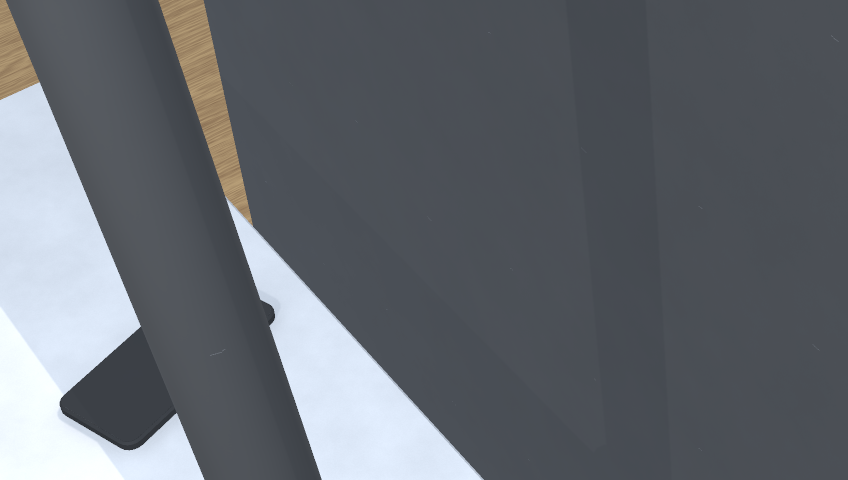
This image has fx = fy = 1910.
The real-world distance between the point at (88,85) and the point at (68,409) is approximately 2.3 ft.
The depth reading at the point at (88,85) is 2.0 ft.
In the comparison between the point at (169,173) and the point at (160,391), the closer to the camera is the point at (169,173).
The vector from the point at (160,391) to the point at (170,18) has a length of 5.9 ft.
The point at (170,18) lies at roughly 9.8 ft from the camera.
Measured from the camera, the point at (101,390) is 4.2 ft away.
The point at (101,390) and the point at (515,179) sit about 1.0 ft from each other.
